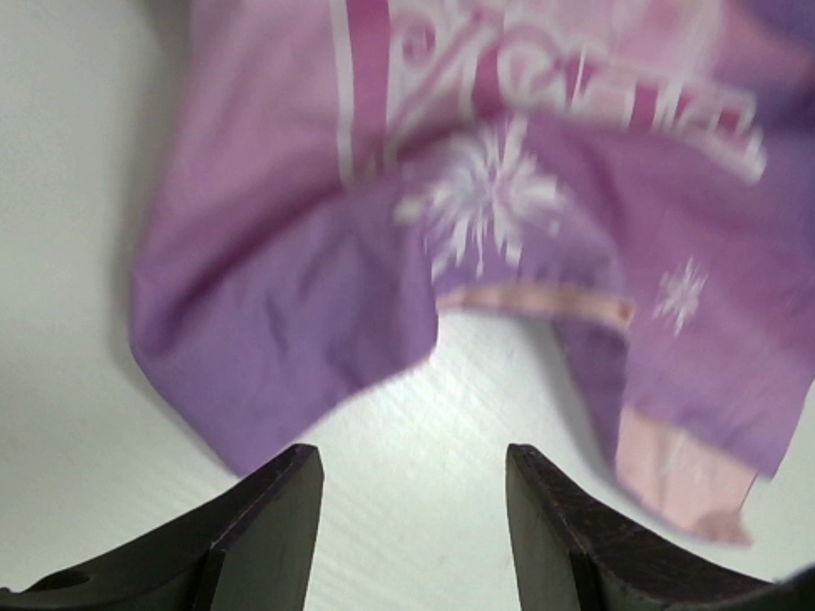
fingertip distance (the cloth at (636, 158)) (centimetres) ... 19.4
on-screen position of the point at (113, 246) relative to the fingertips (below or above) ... above
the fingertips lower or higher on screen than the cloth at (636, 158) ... lower
